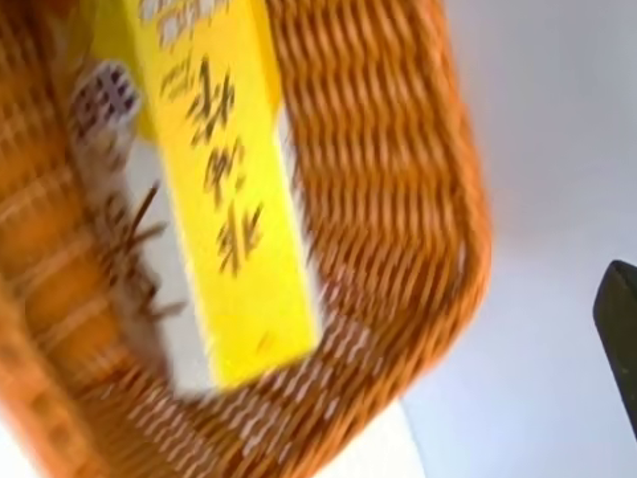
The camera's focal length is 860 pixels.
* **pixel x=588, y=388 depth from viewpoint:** 15.1 inches
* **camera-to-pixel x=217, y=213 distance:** 10.3 inches
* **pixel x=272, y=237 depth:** 10.8 inches
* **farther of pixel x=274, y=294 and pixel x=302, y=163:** pixel x=302, y=163
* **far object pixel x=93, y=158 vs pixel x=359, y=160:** pixel x=359, y=160
